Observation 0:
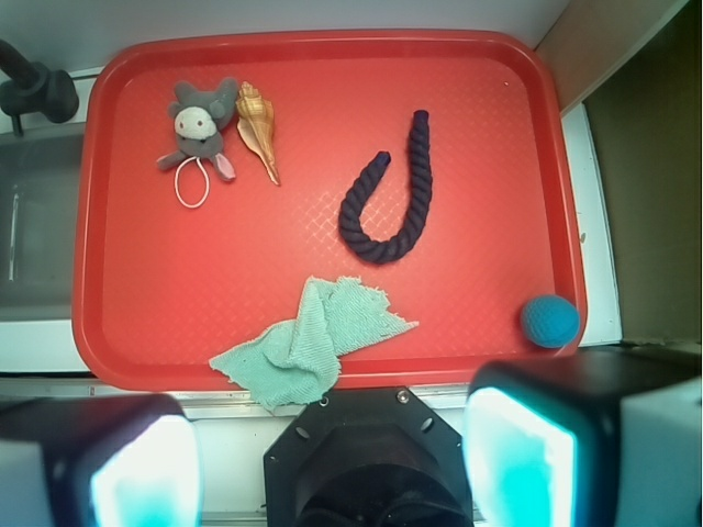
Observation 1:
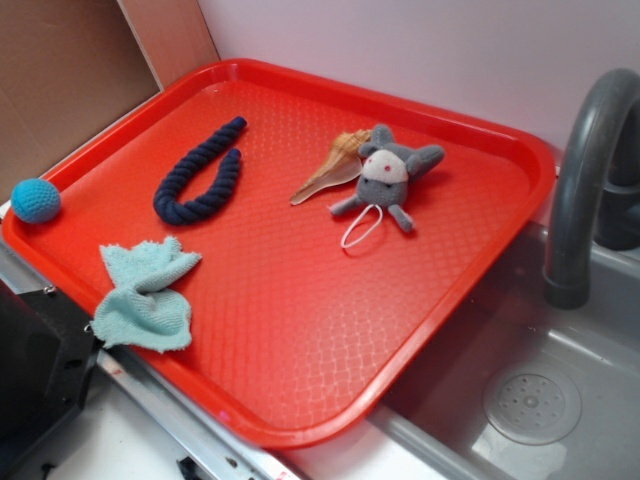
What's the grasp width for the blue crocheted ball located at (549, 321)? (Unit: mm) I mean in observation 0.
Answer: ~43 mm
